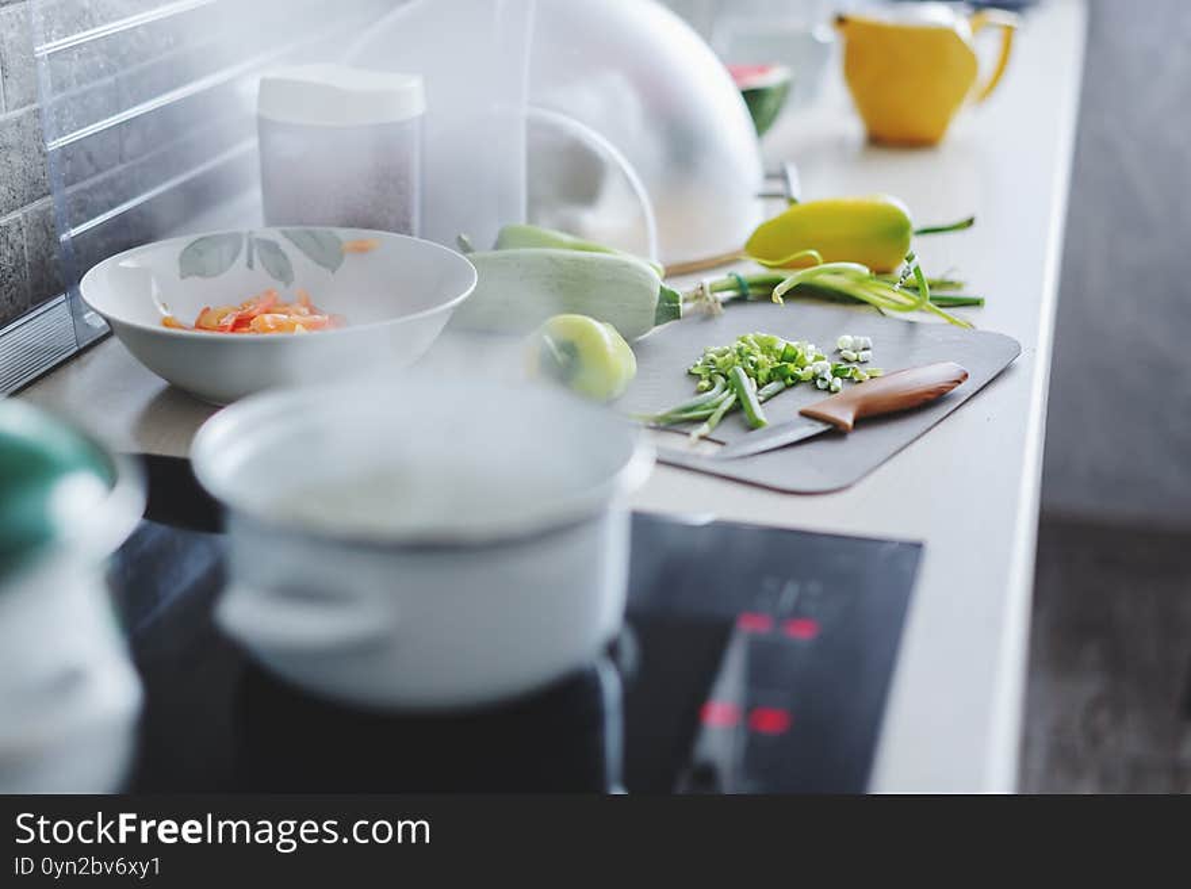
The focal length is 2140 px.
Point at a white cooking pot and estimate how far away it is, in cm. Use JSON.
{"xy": [424, 537], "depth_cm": 87.6}
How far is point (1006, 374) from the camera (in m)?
1.282
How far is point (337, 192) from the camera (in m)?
1.323
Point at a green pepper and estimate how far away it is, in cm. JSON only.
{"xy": [839, 233], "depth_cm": 145.3}
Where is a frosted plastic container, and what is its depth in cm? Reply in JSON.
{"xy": [341, 148], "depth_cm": 131.1}
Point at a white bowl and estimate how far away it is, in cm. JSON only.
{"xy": [283, 263], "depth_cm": 129.6}
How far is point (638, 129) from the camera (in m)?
1.442
